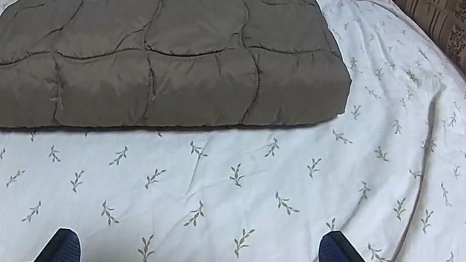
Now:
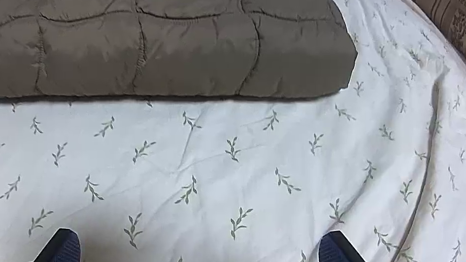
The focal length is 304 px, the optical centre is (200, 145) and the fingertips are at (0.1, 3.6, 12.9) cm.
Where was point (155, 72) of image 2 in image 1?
[164, 106]
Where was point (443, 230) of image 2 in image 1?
[435, 244]
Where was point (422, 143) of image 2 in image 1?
[416, 162]
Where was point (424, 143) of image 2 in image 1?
[418, 162]
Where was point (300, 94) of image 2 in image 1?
[299, 121]
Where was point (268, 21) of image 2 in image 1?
[266, 56]
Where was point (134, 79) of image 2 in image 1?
[144, 112]
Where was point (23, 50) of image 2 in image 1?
[41, 85]
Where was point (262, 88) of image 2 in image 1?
[263, 118]
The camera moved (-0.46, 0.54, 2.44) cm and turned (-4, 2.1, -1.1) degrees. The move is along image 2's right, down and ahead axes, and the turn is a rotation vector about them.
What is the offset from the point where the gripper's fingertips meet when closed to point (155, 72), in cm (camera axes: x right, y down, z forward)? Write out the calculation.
Same point in image 1: (164, 106)
Lens distortion: too large to triangulate
Depth by eye ≈ 26.1 cm
Right of the camera ≈ -3.9 cm
Down from the camera ≈ -6.5 cm
Offset = (right, down, depth) − fingertips = (-3.9, -6.5, 26.1) − (0.1, 3.6, 12.9) = (-4.0, -10.1, 13.2) cm
Would closing now pinch that exact spot? no
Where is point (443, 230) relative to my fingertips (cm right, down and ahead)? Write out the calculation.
Same point in image 1: (435, 244)
Lens distortion: too large to triangulate
Depth by eye ≈ 18.1 cm
Right of the camera ≈ 19.7 cm
Down from the camera ≈ 6.9 cm
Offset = (right, down, depth) − fingertips = (19.7, 6.9, 18.1) − (0.1, 3.6, 12.9) = (19.6, 3.3, 5.2) cm
Would closing now pinch that exact spot? no
